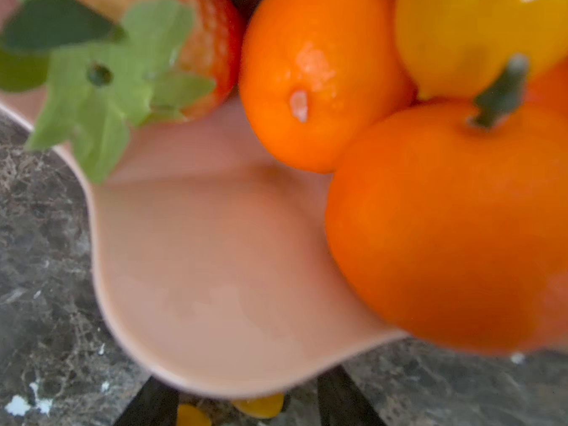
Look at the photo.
Prompt: From the wrist camera, does the tangerine at (323, 81) show up left or right of the gripper? Answer in JSON.
Response: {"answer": "right"}

Prompt: Fingertips: closer than 2 cm to the pale pink fruit bowl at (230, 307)? Answer in JSON.
Response: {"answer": false}

